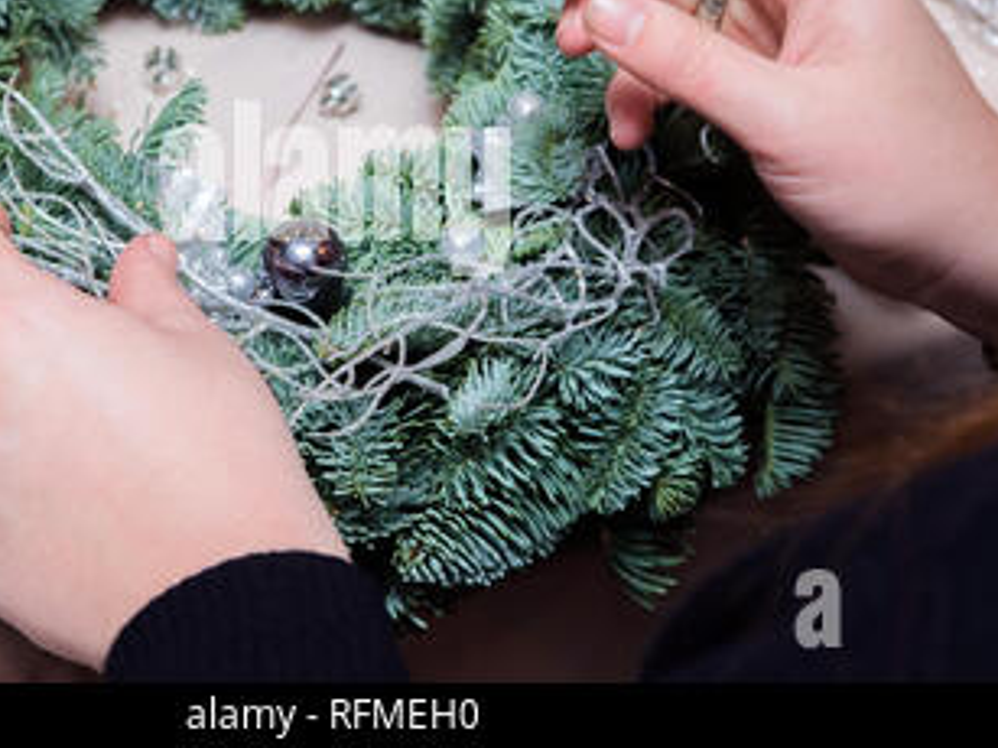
Estimate the dark purple bauble at (307, 265)'s real width, not how big it looks in the image. 27 mm.
Report the depth value at the dark purple bauble at (307, 265). 626 mm.
